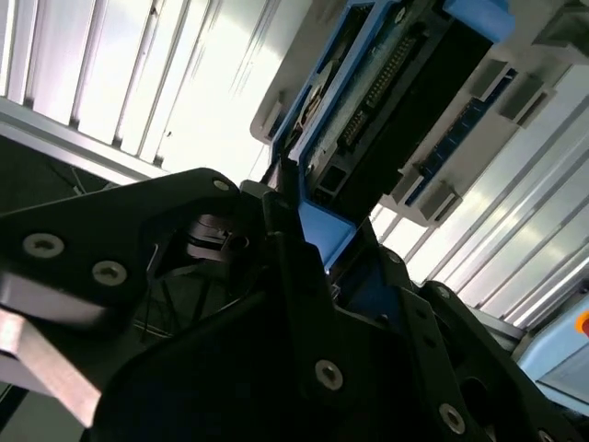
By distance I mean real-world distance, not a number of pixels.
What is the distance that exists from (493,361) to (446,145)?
256 millimetres

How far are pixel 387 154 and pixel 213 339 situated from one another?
71mm

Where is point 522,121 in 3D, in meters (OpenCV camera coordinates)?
(0.189, -0.081, 0.298)

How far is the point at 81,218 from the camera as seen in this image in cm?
7.3

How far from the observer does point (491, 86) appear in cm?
28.3

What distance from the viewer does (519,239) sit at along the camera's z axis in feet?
1.277

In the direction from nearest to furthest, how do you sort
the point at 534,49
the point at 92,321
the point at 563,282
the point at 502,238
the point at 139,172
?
the point at 92,321 → the point at 534,49 → the point at 139,172 → the point at 502,238 → the point at 563,282

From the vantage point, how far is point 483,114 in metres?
0.289

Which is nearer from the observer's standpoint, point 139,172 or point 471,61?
point 471,61

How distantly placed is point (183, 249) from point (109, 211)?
2.8cm

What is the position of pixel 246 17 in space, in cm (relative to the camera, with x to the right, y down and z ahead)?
(-3.7, -16.0, 28.7)

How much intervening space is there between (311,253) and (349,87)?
0.062 meters

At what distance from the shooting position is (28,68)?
0.306 meters

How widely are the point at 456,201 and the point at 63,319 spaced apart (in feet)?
1.095

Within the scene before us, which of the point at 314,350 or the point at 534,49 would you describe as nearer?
the point at 314,350

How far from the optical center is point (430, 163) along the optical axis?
12.93 inches

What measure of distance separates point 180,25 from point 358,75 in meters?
0.232

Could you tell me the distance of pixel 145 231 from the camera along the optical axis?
81 mm

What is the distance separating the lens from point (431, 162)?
12.90 inches

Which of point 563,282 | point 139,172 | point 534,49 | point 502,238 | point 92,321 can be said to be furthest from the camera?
point 563,282

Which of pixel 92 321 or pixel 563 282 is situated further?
pixel 563 282

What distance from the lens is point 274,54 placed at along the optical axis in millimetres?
301

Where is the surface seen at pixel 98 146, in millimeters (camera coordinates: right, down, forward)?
(-181, -67, 338)
